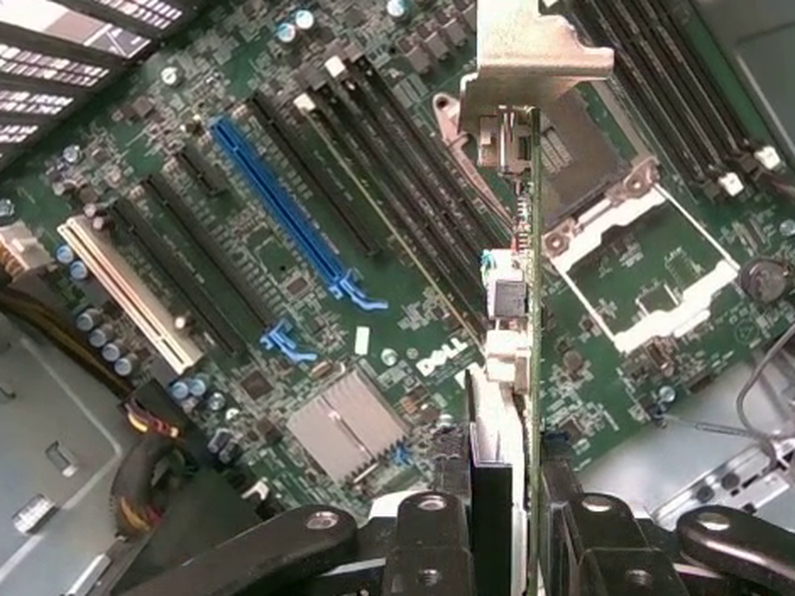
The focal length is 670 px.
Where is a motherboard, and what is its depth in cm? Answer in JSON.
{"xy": [269, 219], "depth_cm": 31.3}
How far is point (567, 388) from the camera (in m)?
0.334
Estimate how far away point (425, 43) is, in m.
0.300
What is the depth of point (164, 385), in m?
0.324
